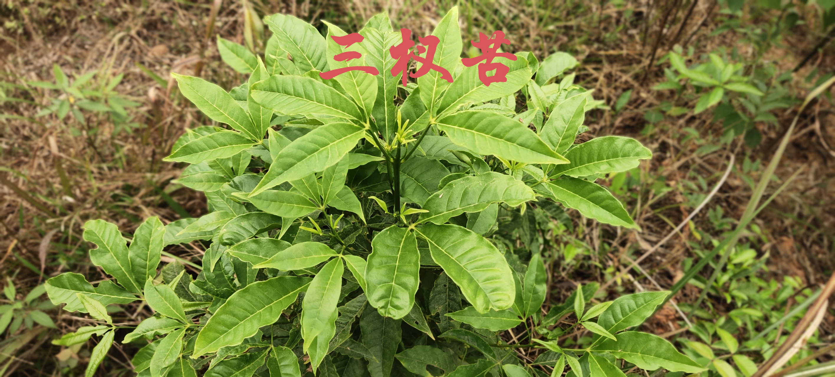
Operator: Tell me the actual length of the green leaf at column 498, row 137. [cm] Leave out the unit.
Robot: 11.0
